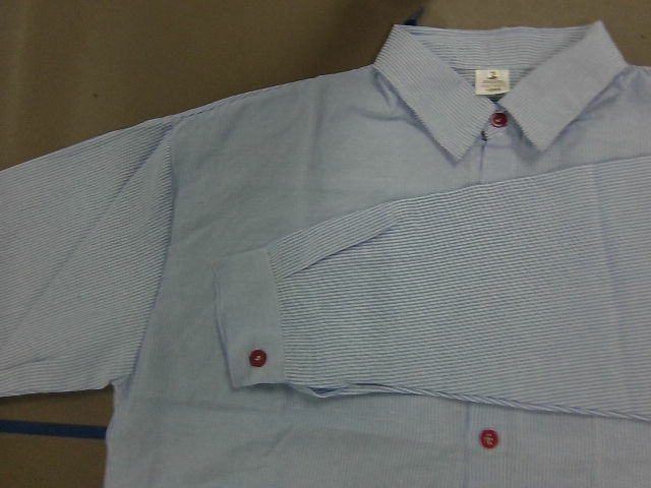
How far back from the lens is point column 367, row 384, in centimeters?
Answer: 34.2 cm
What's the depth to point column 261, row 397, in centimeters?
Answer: 34.9 cm
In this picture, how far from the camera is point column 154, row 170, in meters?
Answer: 0.398 m
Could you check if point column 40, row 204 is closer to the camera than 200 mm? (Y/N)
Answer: N
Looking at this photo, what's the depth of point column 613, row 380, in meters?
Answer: 0.325 m
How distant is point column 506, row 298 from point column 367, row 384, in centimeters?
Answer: 11.9 cm
